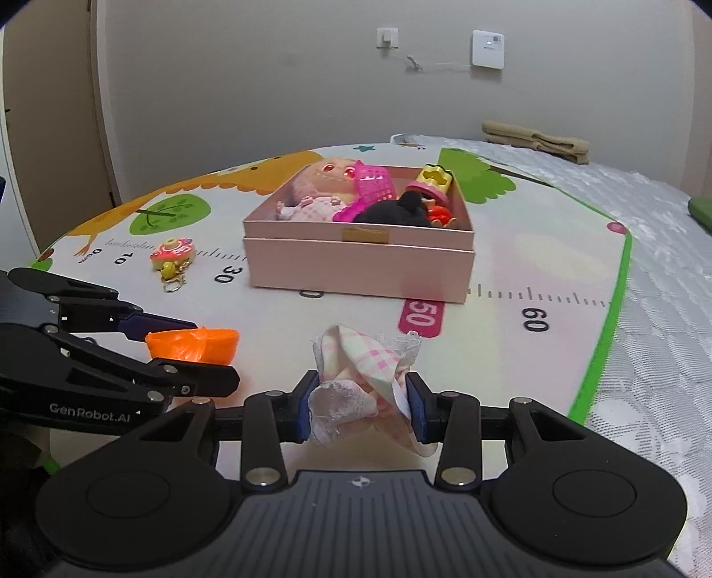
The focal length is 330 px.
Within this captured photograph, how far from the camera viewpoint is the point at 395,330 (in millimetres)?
254

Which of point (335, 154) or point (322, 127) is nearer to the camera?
point (335, 154)

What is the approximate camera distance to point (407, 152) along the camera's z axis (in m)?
0.612

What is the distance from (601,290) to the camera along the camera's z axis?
276 mm

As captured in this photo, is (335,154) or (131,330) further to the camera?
(335,154)

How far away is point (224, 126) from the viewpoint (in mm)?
1271

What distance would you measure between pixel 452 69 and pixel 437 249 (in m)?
1.200

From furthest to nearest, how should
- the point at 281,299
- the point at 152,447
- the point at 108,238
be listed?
the point at 108,238
the point at 281,299
the point at 152,447

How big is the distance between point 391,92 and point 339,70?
0.762 ft

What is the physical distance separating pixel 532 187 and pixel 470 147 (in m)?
0.478

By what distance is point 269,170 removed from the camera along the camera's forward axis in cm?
56.1

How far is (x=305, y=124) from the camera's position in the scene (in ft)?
4.098

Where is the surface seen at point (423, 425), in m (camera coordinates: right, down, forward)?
(0.018, 0.037, 0.091)

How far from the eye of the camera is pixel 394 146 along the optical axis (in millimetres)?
631

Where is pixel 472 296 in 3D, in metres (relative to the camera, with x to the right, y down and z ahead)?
(0.099, -0.004, 0.285)

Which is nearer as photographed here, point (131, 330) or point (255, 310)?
point (131, 330)

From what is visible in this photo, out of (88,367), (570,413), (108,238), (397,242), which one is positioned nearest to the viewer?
(88,367)

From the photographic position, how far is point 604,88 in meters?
0.887

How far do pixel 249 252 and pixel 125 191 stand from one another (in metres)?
1.811

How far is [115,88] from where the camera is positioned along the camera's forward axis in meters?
1.106

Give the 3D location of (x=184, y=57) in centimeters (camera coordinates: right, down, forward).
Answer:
(-81.1, -111.7, 104.7)

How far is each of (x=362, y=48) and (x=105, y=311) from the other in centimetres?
133.3

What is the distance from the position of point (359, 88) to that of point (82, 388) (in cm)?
137.7
